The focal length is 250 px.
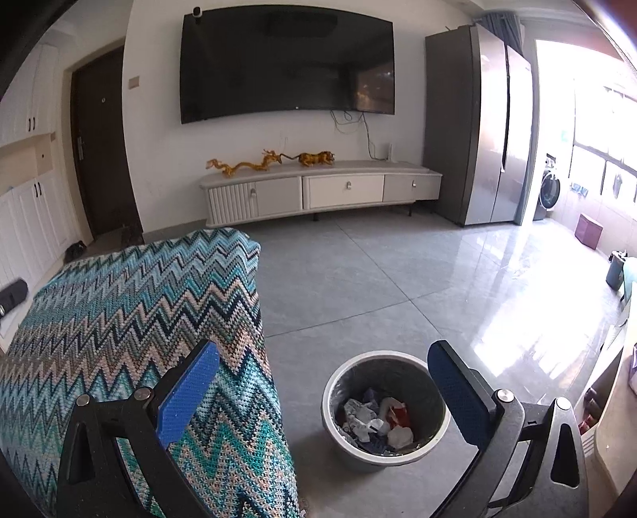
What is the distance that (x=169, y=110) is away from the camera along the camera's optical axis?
113.6 centimetres

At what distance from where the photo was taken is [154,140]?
1212 mm

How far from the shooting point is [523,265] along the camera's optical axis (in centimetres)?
128.1

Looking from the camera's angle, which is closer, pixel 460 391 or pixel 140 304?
pixel 460 391

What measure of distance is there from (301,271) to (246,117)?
1123 millimetres

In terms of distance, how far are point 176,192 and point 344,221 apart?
49.20 inches

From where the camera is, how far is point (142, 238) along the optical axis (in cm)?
152.3

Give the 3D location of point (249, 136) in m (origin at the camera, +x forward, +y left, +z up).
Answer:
(1.437, 0.497, 0.919)

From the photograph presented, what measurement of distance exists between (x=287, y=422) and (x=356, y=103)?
6.310 feet

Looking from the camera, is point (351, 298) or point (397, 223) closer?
point (351, 298)

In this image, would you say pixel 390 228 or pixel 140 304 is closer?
pixel 140 304

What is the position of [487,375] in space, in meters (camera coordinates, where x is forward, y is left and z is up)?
(0.676, -0.587, -0.370)

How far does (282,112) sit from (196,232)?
137.3cm

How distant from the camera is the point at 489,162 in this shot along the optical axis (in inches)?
57.31

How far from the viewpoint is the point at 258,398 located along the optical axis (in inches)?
8.32

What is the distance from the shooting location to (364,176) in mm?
1584

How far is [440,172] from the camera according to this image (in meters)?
1.794

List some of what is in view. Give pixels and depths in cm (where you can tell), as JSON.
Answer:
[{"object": "wall TV", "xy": [286, 63], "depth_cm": 119.2}, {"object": "tiled floor", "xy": [418, 279], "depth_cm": 116.8}, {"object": "grey round trash bin", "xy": [385, 410], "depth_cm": 49.4}, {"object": "white TV cabinet", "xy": [318, 191], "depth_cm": 154.0}, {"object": "grey fridge", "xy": [477, 131], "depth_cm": 129.0}, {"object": "dark door", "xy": [103, 139]}]
